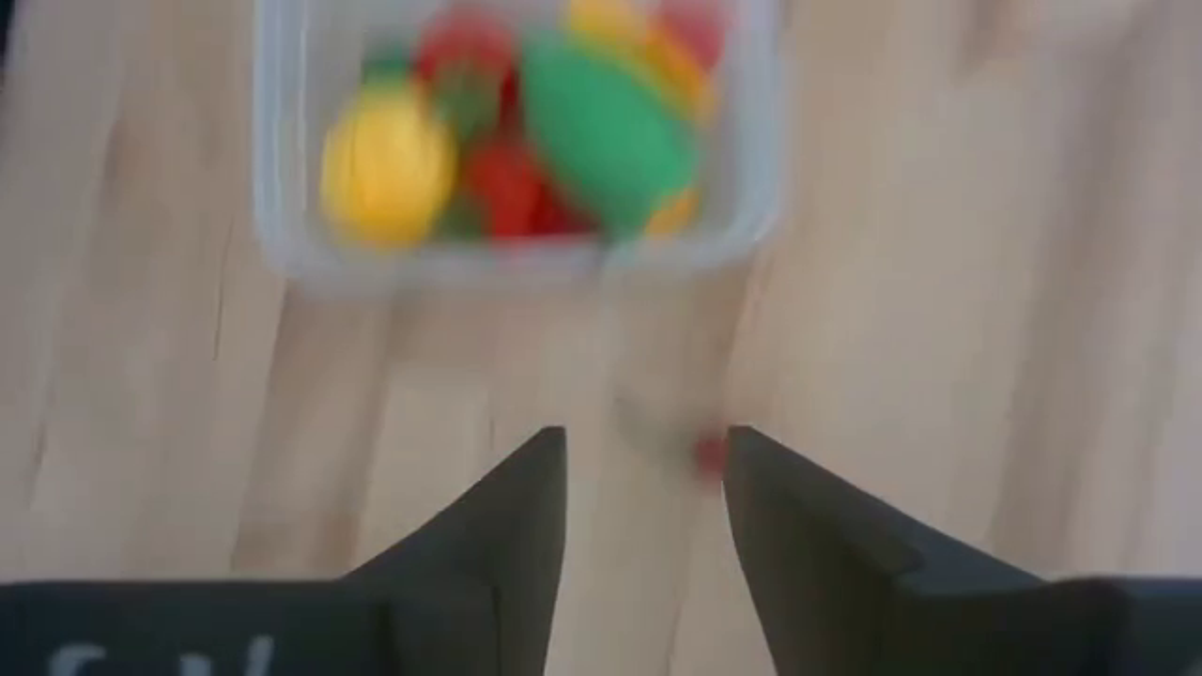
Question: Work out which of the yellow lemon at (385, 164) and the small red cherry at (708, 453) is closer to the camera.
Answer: yellow lemon

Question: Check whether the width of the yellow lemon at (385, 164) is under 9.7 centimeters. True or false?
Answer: true

